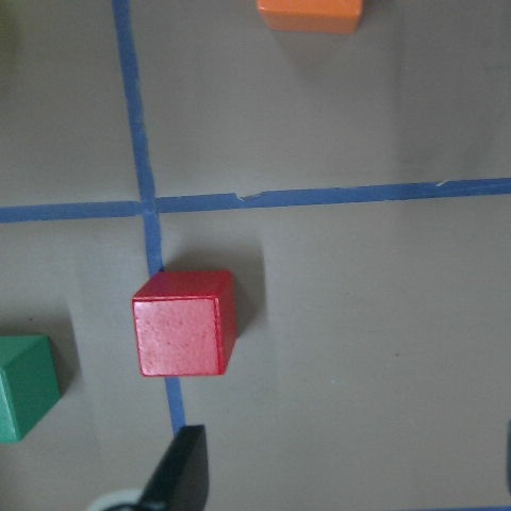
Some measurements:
- wrist cam up-down from the gripper's centerline to the red block: 1.6 cm up
- end effector to the red block axial: 11.5 cm
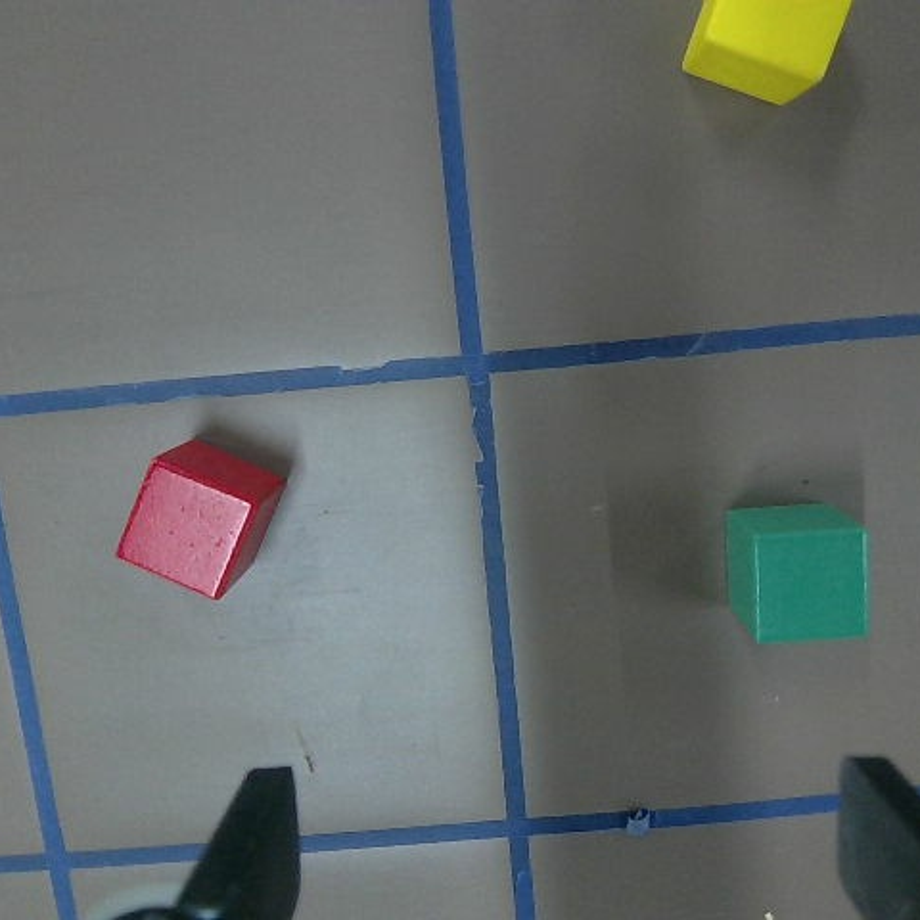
- wrist cam up-down from the gripper's centerline to the red block: 1.4 cm up
- end effector to the red block axial: 21.7 cm
